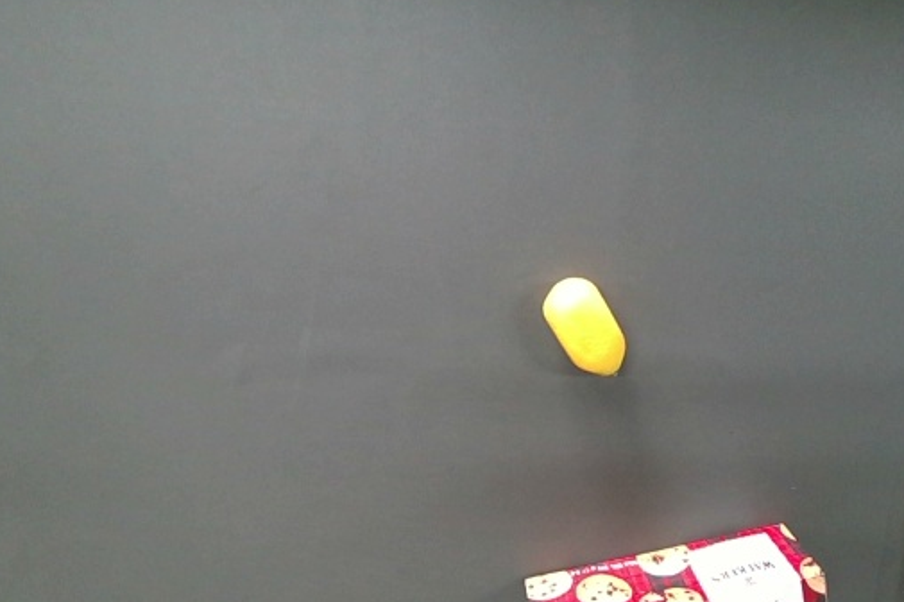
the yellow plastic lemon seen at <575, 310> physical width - 1.8 inches
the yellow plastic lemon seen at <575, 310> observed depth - 20.7 inches
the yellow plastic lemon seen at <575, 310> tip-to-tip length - 3.4 inches
